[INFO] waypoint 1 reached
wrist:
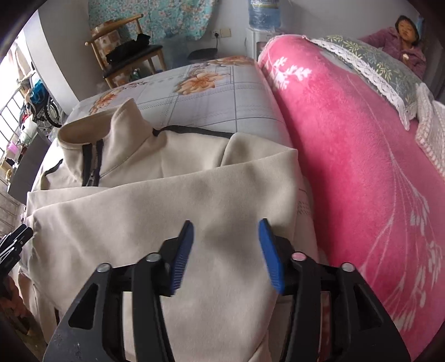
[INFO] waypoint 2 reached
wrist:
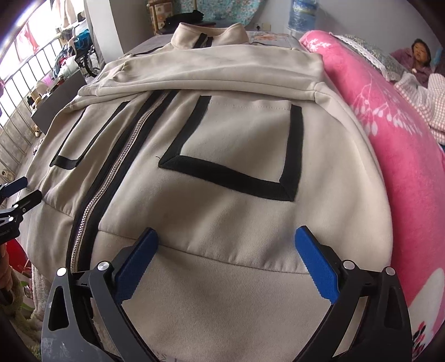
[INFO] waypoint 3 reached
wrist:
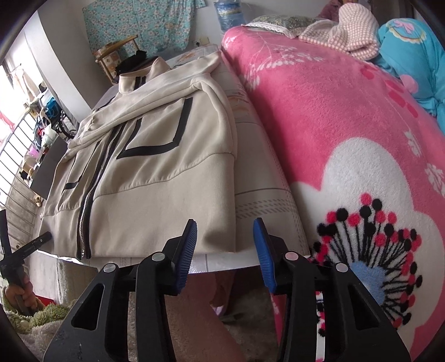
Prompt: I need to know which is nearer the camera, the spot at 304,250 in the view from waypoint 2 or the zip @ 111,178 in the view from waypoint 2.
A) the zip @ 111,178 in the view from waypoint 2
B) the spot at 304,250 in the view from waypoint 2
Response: B

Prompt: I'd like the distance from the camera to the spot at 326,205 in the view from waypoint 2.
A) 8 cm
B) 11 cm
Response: B

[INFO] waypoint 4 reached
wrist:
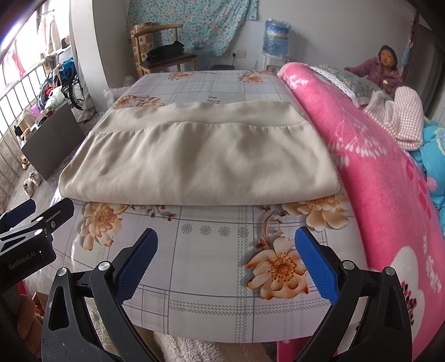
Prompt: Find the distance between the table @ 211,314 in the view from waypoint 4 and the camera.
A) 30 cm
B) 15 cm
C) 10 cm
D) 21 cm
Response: B

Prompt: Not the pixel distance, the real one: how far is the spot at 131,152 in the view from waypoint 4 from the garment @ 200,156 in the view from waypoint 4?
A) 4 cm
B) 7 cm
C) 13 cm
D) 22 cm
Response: C

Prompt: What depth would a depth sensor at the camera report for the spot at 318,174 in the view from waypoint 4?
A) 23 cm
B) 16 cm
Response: A

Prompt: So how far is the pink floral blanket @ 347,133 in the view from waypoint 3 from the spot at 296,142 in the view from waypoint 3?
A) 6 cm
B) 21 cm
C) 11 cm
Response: A

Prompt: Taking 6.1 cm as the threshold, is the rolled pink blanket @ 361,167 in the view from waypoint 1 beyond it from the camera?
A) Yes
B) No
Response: A

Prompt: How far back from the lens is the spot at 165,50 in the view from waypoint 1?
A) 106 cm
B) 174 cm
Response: A

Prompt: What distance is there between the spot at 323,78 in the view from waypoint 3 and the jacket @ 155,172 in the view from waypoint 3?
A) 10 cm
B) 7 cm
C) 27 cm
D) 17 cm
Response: C

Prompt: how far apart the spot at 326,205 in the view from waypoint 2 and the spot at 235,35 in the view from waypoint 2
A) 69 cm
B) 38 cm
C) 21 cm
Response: B

